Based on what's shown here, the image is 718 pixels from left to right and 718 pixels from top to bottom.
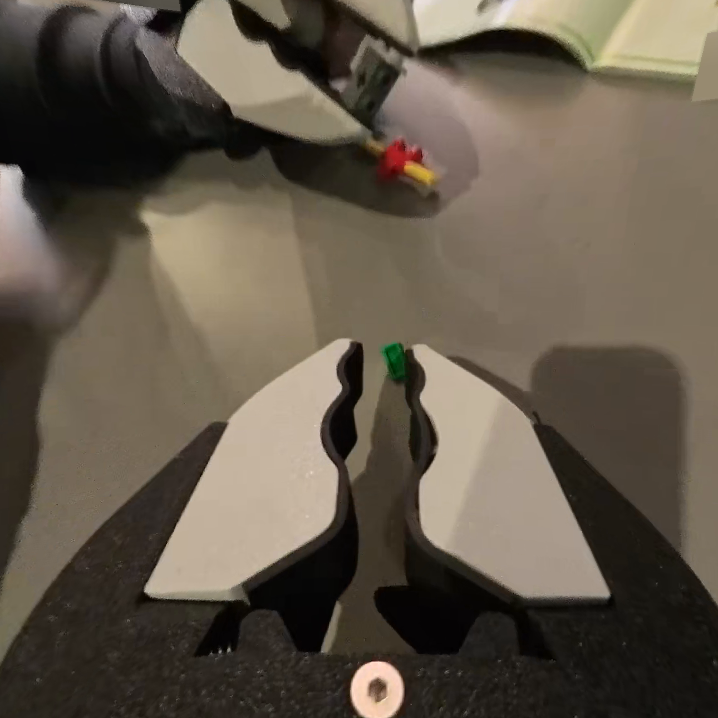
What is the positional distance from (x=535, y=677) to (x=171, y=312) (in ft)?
0.791

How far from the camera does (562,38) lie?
209 millimetres

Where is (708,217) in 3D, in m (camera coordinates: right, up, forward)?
(0.132, 0.053, 0.165)

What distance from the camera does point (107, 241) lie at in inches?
11.61

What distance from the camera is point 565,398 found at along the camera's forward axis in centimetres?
15.7

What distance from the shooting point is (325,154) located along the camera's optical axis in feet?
0.842

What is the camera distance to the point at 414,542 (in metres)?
0.069

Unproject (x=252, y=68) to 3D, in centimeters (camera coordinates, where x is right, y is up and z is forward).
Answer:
(-3.5, 9.6, 15.7)

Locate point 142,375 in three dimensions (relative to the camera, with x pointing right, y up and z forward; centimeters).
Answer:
(-11.0, -1.0, 23.6)

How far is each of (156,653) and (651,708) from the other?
6.0cm

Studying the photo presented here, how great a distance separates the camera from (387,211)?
8.80 inches

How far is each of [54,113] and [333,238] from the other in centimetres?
20.7

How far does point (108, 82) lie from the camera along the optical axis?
0.274 m

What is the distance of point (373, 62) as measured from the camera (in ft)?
0.433

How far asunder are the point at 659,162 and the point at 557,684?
205 millimetres

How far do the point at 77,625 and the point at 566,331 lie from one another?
0.165 meters

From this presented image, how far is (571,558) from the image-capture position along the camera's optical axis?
0.213ft
